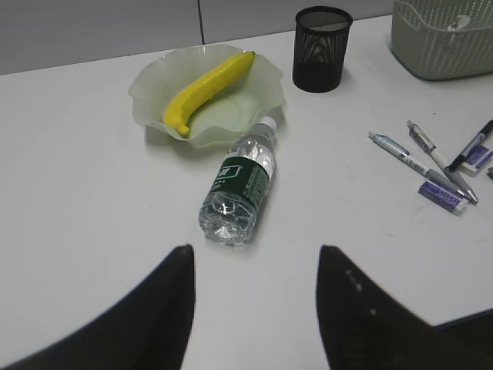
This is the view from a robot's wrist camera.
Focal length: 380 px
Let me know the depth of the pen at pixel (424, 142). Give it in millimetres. 499 mm
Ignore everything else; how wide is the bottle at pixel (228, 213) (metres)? 0.059 m
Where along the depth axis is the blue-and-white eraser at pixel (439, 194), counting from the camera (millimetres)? 436 mm
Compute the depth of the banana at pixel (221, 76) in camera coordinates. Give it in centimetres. 56.0 cm
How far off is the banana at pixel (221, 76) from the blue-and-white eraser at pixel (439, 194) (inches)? 13.0 in
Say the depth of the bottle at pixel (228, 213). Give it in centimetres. 38.1 cm
